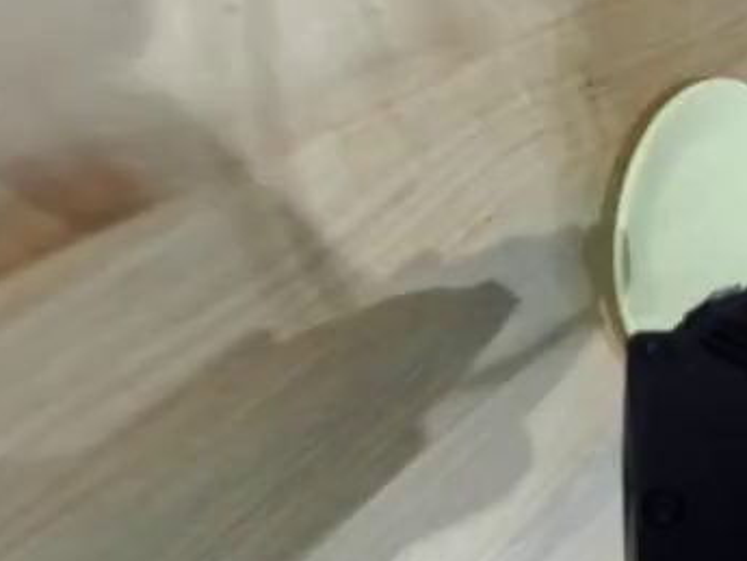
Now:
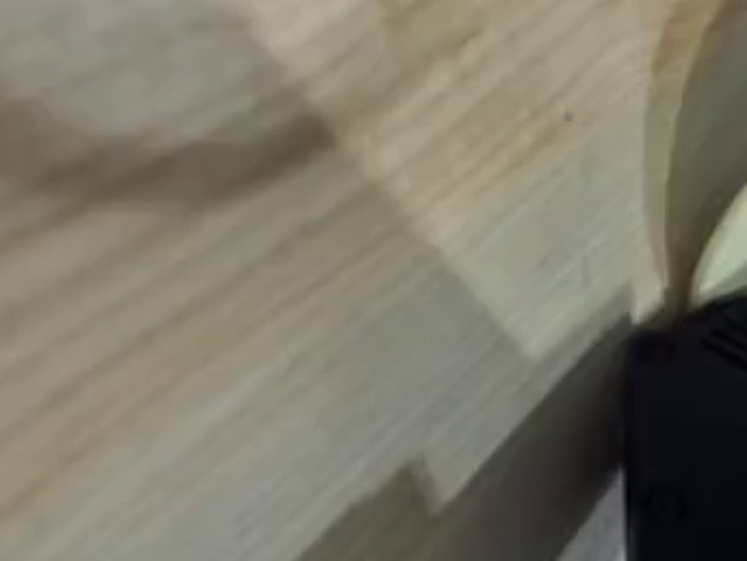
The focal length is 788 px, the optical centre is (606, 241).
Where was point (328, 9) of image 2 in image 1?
[325, 195]
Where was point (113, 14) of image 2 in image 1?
[231, 218]
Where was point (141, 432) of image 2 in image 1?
[255, 385]
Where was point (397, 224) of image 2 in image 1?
[376, 288]
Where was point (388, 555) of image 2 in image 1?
[394, 464]
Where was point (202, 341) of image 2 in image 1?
[279, 346]
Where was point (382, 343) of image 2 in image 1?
[375, 349]
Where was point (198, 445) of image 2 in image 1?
[281, 393]
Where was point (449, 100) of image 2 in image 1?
[400, 224]
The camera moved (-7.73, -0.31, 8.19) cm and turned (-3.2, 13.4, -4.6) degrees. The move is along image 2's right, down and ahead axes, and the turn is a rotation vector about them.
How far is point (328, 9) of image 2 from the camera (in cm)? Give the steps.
Same point in image 1: (325, 195)
Lens distortion: small
Without the rotation = (325, 195) rotated by (3.2, -13.4, 4.6) degrees = (99, 109)
Parallax in x = 99 - 328 = -229 px
Pixels from centre = 99 - 606 = -507 px
Depth = (focal length * move right - pixels from centre * move ahead) / parallax = (788 * (-7.73) - (-507) * 8.19) / (-229) = (-6091.24 - (-4152.33)) / (-229) = -1938.91 / (-229) = 8.5 cm
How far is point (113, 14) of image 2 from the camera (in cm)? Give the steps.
Same point in image 1: (231, 218)
Lens distortion: small
Without the rotation = (231, 218) rotated by (3.2, -13.4, 4.6) degrees = (-25, 123)
Parallax in x = -25 - 113 = -138 px
Pixels from centre = -25 - 606 = -631 px
Depth = (focal length * move right - pixels from centre * move ahead) / parallax = (788 * (-7.73) - (-631) * 8.19) / (-138) = (-6091.24 - (-5167.89)) / (-138) = -923.35 / (-138) = 6.7 cm
